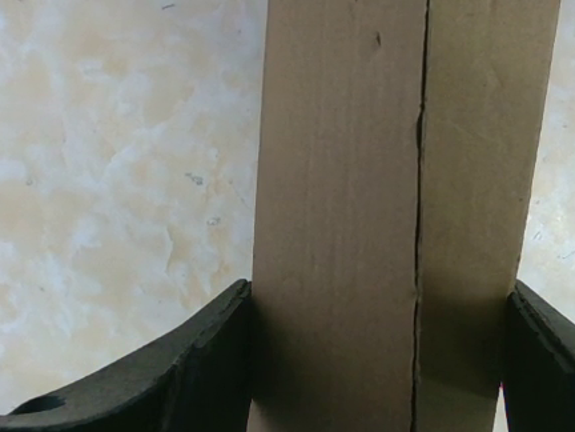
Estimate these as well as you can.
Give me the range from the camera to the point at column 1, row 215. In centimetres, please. About 36.2 cm from the camera.
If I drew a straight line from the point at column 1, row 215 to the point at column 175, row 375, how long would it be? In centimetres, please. My estimate is 30.9 cm.
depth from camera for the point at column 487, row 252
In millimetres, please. Roughly 118 mm from the viewpoint.
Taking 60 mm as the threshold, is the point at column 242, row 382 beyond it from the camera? Yes
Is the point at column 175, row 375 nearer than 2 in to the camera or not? No
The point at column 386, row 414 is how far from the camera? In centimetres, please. The camera is 10.2 cm from the point at column 386, row 414.
